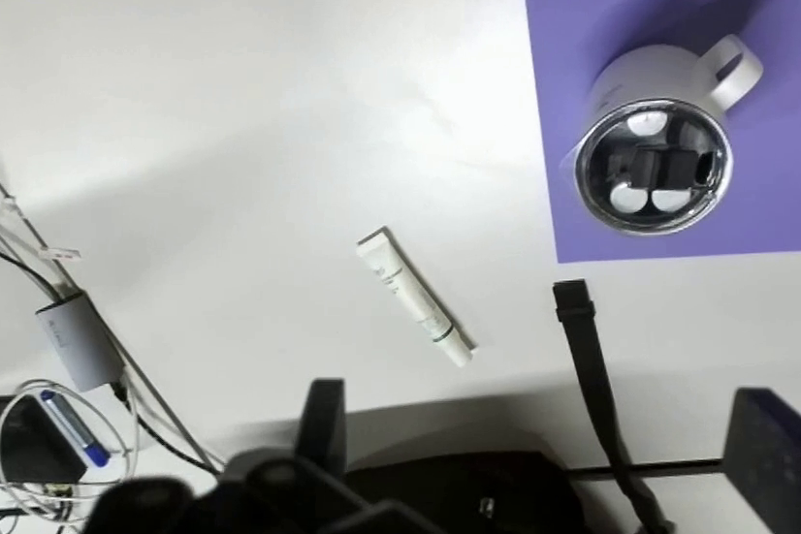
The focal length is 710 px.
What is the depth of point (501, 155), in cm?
52.9
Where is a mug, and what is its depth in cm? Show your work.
Pixel: (655, 157)
Edge pixels: (631, 233), (686, 50)
Span in the image = √((686 − 631)² + (233 − 50)²) = 191 px
Actual span ≈ 11.5 cm
Distance from the camera = focal length × actual span ÷ span in the image = 710 × 11.5 ÷ 191 = 42.7 cm
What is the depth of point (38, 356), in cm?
83.3
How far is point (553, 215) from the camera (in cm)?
54.4
